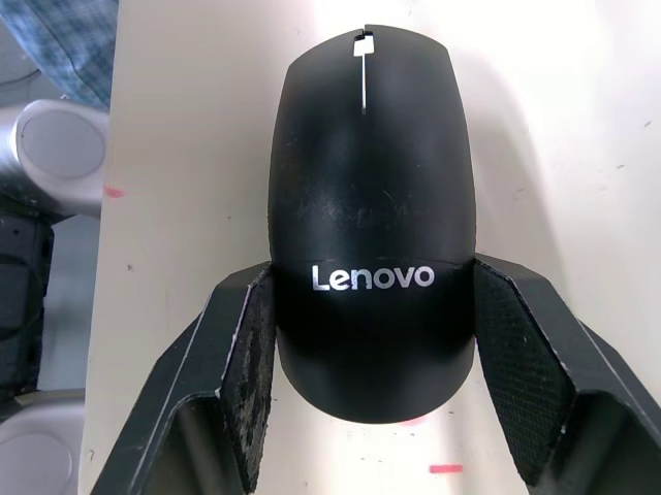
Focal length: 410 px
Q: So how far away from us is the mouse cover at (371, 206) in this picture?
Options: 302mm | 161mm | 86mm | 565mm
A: 86mm
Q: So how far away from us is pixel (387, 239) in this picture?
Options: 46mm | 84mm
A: 84mm
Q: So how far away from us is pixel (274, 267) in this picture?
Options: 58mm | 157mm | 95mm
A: 95mm
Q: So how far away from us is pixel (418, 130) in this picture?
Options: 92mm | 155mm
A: 92mm
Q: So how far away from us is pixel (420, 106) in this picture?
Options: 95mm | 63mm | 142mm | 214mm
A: 95mm
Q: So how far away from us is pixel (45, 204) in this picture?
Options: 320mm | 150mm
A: 320mm
